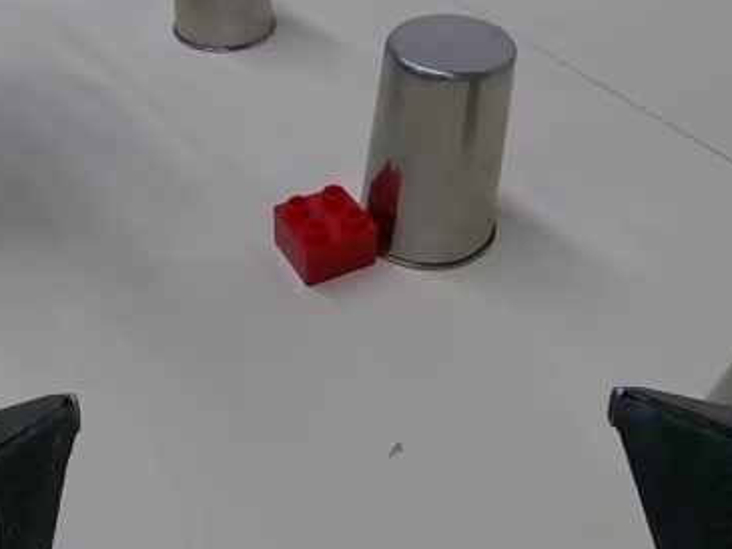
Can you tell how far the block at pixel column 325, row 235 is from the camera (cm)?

30.1

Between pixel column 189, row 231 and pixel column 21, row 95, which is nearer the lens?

pixel column 189, row 231

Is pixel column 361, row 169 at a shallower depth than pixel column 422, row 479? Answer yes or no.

No

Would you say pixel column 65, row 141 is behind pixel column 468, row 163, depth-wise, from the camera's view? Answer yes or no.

Yes

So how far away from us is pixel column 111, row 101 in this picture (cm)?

39.5

